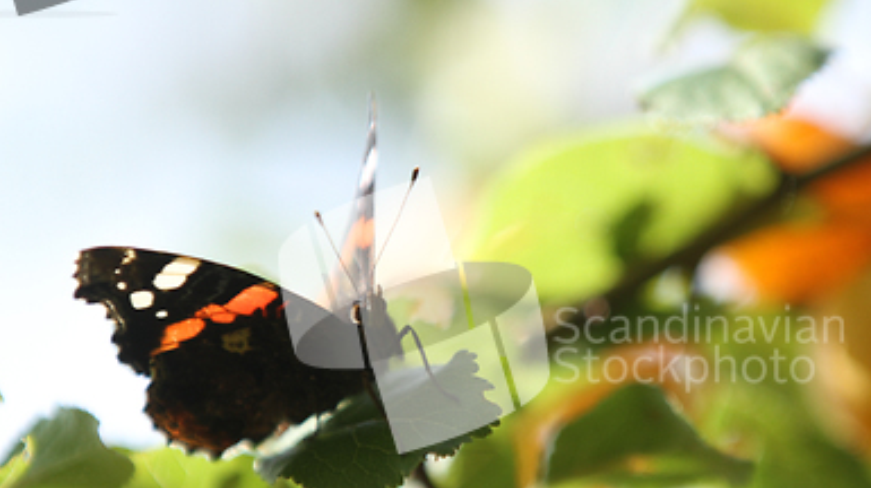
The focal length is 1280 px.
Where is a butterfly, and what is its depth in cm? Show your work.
Location: (234, 333)
Endpoints: (121, 346), (387, 315)
Apparent span = √((387 - 121)² + (346 - 315)²) = 268 px
Real span ≈ 2.8 cm
Distance from the camera = focal length × real span / apparent span = 1280 × 2.8 / 268 = 13.4 cm
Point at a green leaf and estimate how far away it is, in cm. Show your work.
Location: (607, 202)
Endpoints: (473, 240), (768, 161)
Apparent span = √((768 - 473)² + (240 - 161)²) = 305 px
Real span ≈ 4.3 cm
Distance from the camera = focal length × real span / apparent span = 1280 × 4.3 / 305 = 18.0 cm
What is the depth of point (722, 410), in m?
0.188
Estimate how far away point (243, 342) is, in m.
0.132
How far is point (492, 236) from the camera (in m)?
0.185
